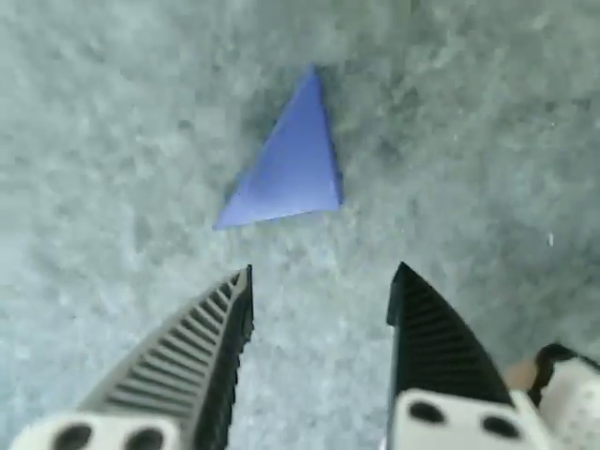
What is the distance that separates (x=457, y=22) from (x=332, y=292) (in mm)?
106

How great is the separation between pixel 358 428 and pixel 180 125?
160 mm

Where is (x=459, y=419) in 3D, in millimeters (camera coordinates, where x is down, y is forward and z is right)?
(33, 73, 28)

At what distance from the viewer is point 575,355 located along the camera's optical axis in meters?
0.181

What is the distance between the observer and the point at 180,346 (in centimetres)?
9.3

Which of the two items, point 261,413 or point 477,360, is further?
point 261,413

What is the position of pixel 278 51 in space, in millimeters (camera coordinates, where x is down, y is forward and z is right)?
(-57, 138, -6)

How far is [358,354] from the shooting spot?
0.611 ft

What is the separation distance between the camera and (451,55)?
138 millimetres

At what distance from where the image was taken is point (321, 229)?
16.3 centimetres

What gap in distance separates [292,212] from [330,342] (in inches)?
2.52

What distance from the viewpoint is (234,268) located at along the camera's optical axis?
0.170m

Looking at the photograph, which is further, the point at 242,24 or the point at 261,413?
the point at 261,413

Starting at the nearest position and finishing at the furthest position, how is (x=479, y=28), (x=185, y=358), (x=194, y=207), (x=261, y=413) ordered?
(x=185, y=358), (x=479, y=28), (x=194, y=207), (x=261, y=413)

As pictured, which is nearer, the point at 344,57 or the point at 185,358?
the point at 185,358

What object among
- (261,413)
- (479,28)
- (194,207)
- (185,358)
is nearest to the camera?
(185,358)

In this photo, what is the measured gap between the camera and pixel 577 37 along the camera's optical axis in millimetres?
135

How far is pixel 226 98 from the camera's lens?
145 millimetres

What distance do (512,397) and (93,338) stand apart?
0.167m

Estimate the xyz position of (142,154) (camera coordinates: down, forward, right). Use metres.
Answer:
(-0.026, 0.152, -0.056)

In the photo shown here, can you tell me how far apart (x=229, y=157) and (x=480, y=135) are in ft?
0.291

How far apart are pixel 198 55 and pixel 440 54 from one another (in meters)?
0.079

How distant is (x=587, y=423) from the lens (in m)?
0.164
